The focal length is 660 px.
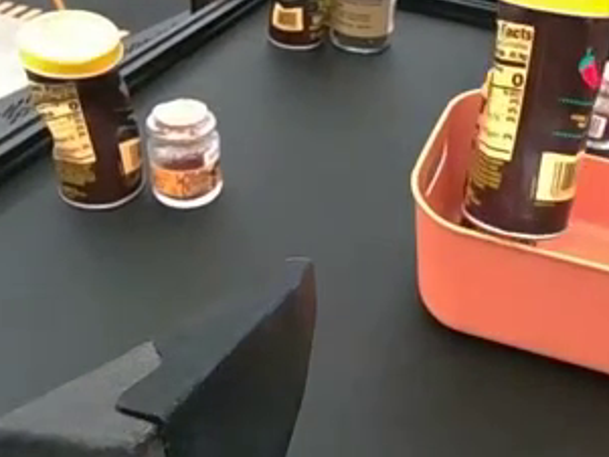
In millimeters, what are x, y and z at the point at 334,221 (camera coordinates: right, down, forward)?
(20, -5, 409)

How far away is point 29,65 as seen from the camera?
35.9 cm

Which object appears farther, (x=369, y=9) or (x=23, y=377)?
(x=369, y=9)

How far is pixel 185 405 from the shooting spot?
67 millimetres

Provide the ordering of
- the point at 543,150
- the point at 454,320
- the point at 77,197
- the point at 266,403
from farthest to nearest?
the point at 77,197 > the point at 454,320 > the point at 543,150 > the point at 266,403

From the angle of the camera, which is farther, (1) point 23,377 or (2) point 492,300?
(1) point 23,377

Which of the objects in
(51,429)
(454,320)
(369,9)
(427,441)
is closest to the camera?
(51,429)

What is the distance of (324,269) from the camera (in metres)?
0.38

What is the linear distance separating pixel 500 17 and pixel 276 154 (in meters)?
0.24

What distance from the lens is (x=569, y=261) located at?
0.26 m

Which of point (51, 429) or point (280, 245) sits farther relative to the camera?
point (280, 245)

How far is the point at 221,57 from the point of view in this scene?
0.57 metres

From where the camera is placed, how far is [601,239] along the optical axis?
39.2cm

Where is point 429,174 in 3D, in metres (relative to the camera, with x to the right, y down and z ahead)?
(0.066, -0.028, 0.338)

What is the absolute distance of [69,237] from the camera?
0.40 meters

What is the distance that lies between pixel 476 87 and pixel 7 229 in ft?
1.20

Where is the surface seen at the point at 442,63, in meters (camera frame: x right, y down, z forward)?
(0.125, -0.150, 0.580)

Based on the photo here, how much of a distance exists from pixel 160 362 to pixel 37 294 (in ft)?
1.02

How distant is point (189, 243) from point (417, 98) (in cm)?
23.7

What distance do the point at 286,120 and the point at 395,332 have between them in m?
0.22

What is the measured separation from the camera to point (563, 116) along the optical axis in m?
0.25

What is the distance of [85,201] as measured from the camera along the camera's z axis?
41.2 cm

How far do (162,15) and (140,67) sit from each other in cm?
232.3
